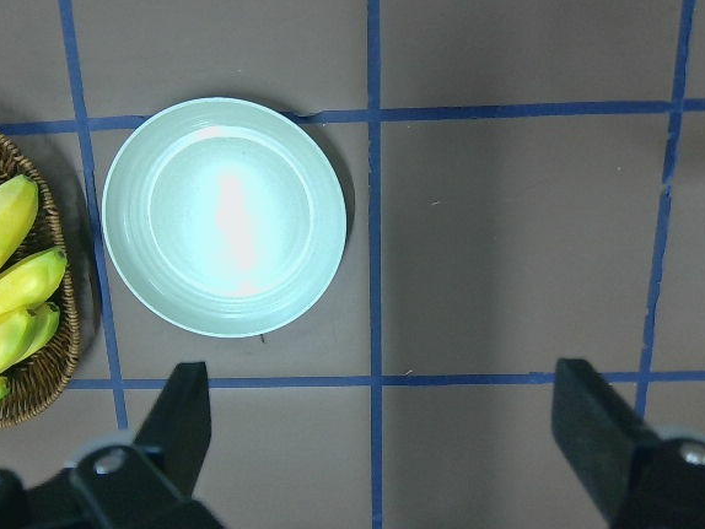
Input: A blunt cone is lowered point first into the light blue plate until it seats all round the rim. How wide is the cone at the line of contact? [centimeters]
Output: 18 cm
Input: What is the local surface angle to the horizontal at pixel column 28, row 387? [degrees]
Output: 35 deg
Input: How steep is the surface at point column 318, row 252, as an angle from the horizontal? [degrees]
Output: 25 deg
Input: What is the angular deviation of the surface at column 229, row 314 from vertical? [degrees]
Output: 59 deg
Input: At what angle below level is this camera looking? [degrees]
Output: 72 deg
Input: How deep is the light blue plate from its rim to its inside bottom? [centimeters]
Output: 2 cm
